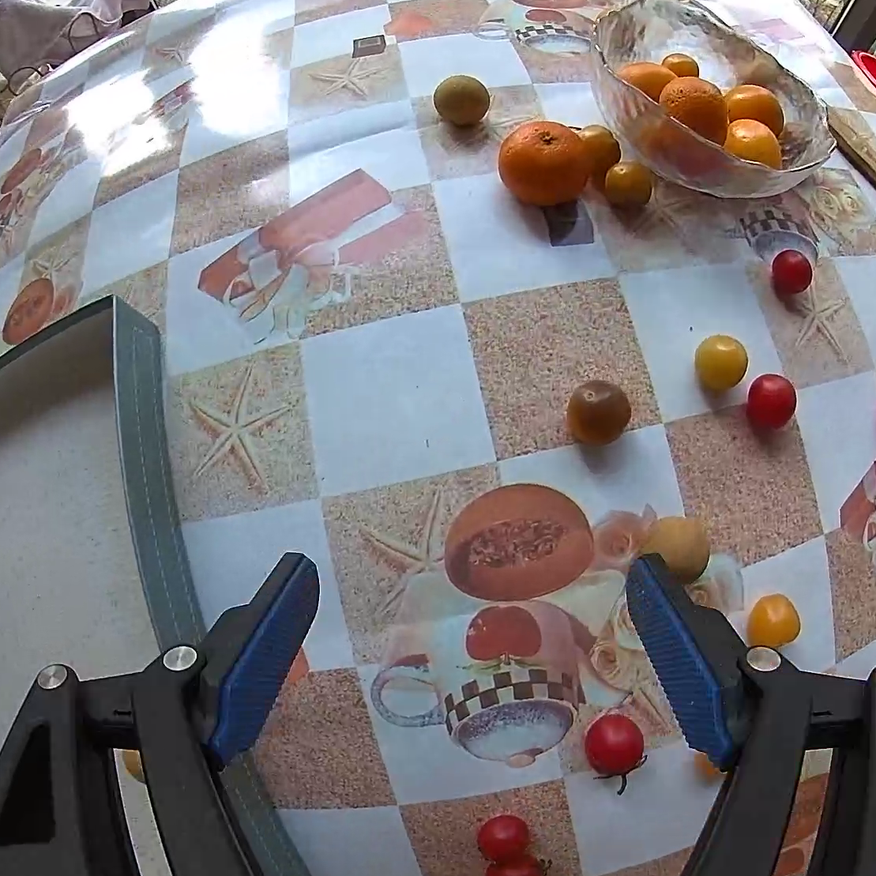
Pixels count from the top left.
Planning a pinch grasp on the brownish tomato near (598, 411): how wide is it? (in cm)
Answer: 2.3 centimeters
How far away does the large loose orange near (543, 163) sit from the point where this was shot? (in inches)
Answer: 6.7 inches
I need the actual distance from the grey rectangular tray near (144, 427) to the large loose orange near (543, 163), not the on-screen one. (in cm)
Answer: 18.7 centimeters
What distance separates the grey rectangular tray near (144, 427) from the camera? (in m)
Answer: 0.158 meters
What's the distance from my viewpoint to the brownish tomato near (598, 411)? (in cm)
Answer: 15.9 centimeters
